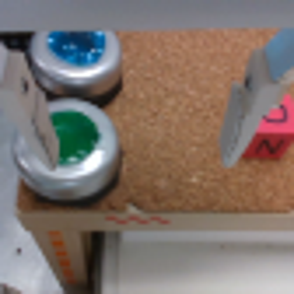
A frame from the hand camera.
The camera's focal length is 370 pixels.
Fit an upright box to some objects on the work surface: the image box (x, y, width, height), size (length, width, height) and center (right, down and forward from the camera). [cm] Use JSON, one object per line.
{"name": "silver round tin", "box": [14, 98, 105, 102], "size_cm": [6.8, 6.3, 3.8], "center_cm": [-5.0, 0.6, 25.5]}
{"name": "silver round tin", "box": [28, 32, 94, 66], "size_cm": [7.3, 4.8, 4.4], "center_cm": [-5.6, -5.8, 28.9]}

